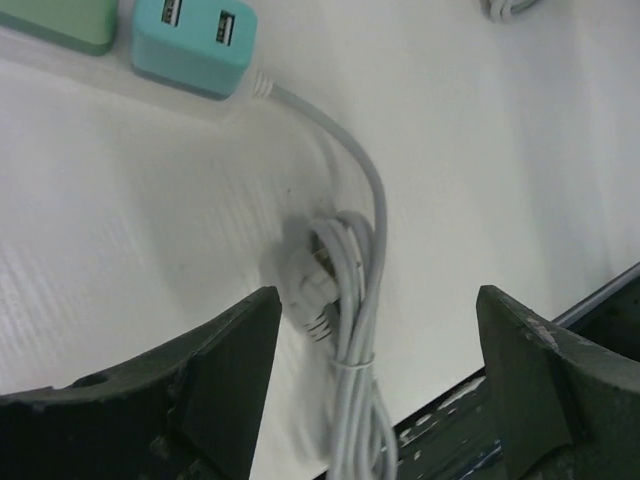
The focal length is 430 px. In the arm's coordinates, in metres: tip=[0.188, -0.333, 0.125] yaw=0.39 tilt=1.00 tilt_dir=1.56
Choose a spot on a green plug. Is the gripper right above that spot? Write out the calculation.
Green plug: at (75, 24)
Where the gripper would land: (288, 278)
Error right in the picture ~ -0.091 m
Error up in the picture ~ 0.104 m
Picture right, in the arm's axes = (cos(yaw), sin(yaw)) = (cos(0.39), sin(0.39)) = (0.925, 0.380)
Picture up, in the arm's axes = (-sin(yaw), cos(yaw)) = (-0.380, 0.925)
Move = error right * picture right + error up * picture up = -0.091 * (0.925, 0.380) + 0.104 * (-0.380, 0.925) = (-0.124, 0.062) m
New position = tip + move = (0.188, -0.333) + (-0.124, 0.062) = (0.064, -0.271) m
Distance to move = sqrt((-0.124)**2 + 0.062**2) = 0.139 m
Lined up (within 0.02 m)? 0.139 >= 0.02, so no
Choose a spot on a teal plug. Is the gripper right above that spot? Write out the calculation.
Teal plug: at (192, 34)
Where the gripper would land: (288, 278)
Error right in the picture ~ -0.055 m
Error up in the picture ~ 0.093 m
Picture right, in the arm's axes = (cos(yaw), sin(yaw)) = (cos(0.39), sin(0.39)) = (0.925, 0.380)
Picture up, in the arm's axes = (-sin(yaw), cos(yaw)) = (-0.380, 0.925)
Move = error right * picture right + error up * picture up = -0.055 * (0.925, 0.380) + 0.093 * (-0.380, 0.925) = (-0.086, 0.065) m
New position = tip + move = (0.188, -0.333) + (-0.086, 0.065) = (0.102, -0.268) m
Distance to move = sqrt((-0.086)**2 + 0.065**2) = 0.108 m
Lined up (within 0.02 m)? 0.108 >= 0.02, so no
